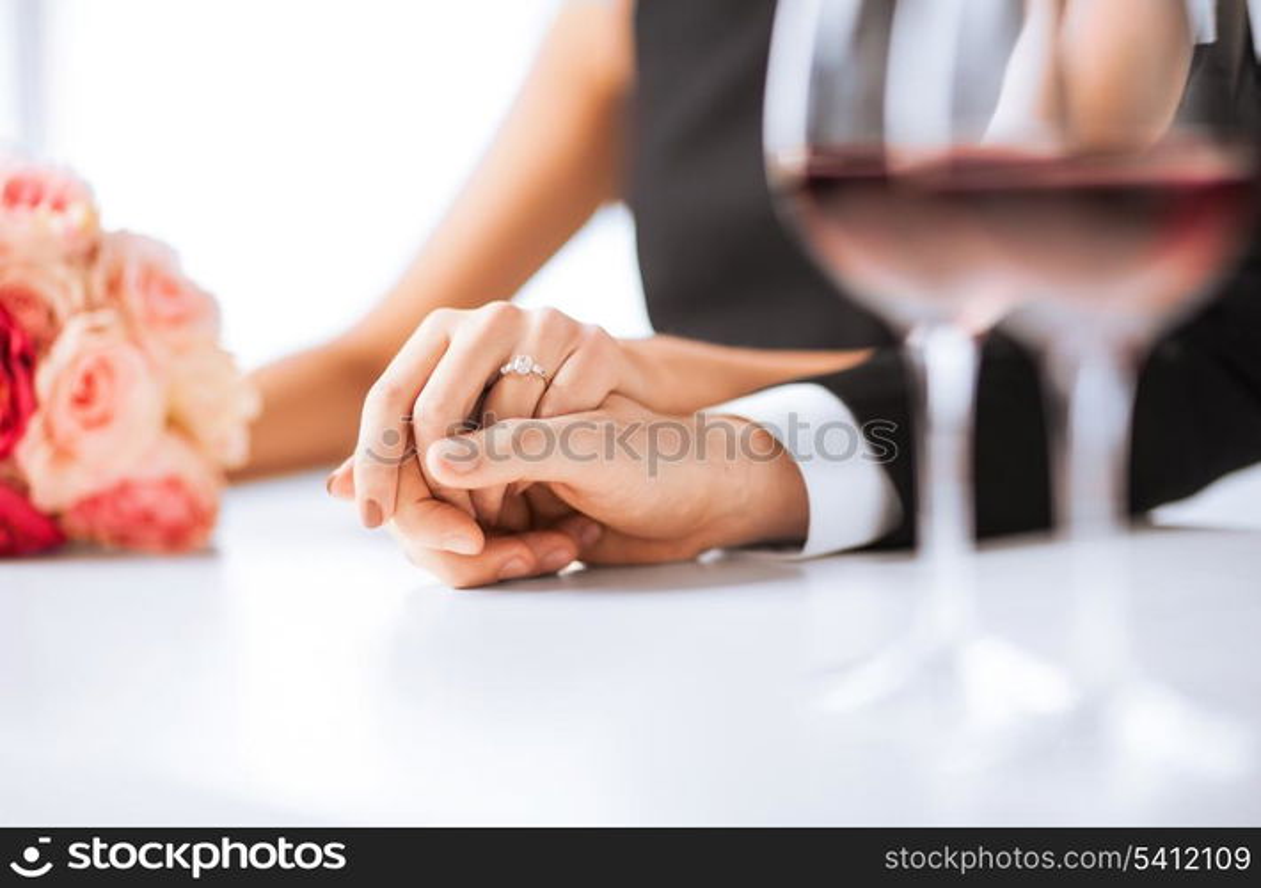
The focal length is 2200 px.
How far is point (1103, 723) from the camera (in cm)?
59.1
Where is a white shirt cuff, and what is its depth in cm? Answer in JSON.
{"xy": [826, 466], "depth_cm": 85.5}
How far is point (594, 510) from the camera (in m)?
0.82
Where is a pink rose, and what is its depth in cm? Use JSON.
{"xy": [89, 412], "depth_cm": 84.2}
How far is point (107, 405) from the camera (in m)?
0.85
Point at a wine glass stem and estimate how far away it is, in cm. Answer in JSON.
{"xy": [947, 466], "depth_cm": 63.1}
